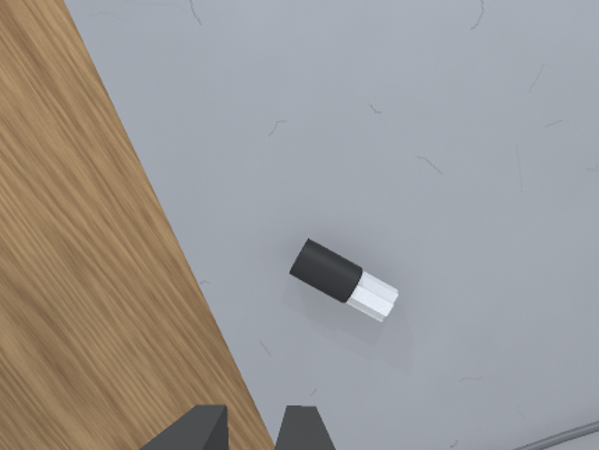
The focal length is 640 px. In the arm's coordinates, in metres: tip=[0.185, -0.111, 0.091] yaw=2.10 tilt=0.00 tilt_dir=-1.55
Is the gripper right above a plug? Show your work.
Plug: at (343, 280)
Going straight down, the gripper lands at: (305, 279)
Gap right in the picture ≈ 0.014 m
Gap up in the picture ≈ 0.004 m
Picture right, in the arm's axes = (cos(yaw), sin(yaw)) = (cos(2.10), sin(2.10)) = (-0.505, 0.863)
Picture up, in the arm's axes = (-sin(yaw), cos(yaw)) = (-0.863, -0.505)
Move = gap right · picture right + gap up · picture up = 0.014 · (-0.505, 0.863) + 0.004 · (-0.863, -0.505) = (-0.011, 0.010) m
Target = tip + move = (0.185, -0.111) + (-0.011, 0.010) = (0.174, -0.101) m
Distance to move = √((-0.011)² + 0.010²) = 0.015 m
Lined up (within 0.02 m)? 0.015 < 0.02, so yes
